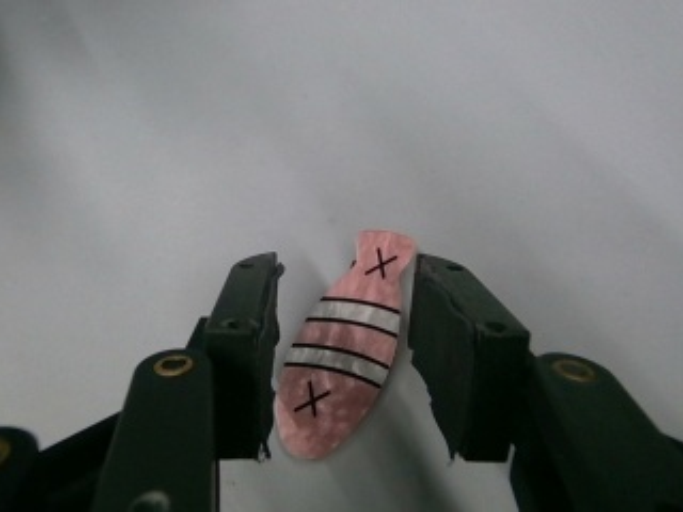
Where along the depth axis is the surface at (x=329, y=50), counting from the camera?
Around 15.1 centimeters
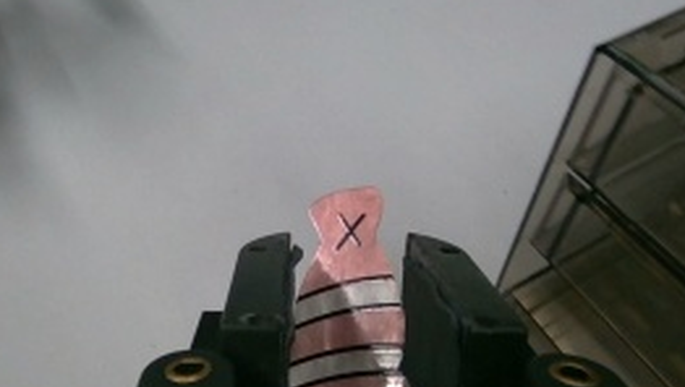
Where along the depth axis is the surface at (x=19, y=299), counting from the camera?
Around 20.0 centimeters
